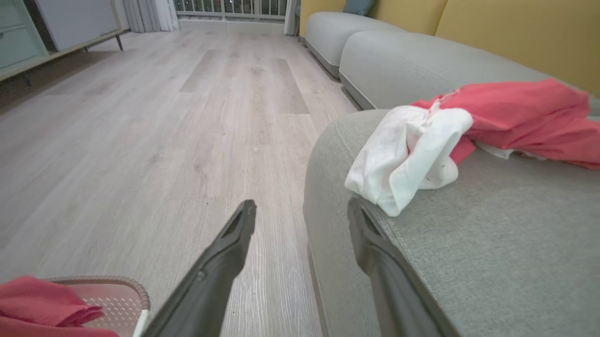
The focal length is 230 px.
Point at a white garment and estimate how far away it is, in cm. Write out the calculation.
Pixel: (390, 172)
Opposite edges: (380, 207), (445, 109)
Size in pixels = sqrt((445 - 380)**2 + (207 - 109)**2) = 118 px
Real size ~ 10.7 cm
Depth = focal length * real size / size in pixels = 230 * 10.7 / 118 = 20.9 cm
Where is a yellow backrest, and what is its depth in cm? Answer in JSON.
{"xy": [538, 32], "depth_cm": 95.9}
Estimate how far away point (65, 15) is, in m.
1.396
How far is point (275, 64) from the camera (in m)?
2.069
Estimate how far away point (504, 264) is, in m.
0.172
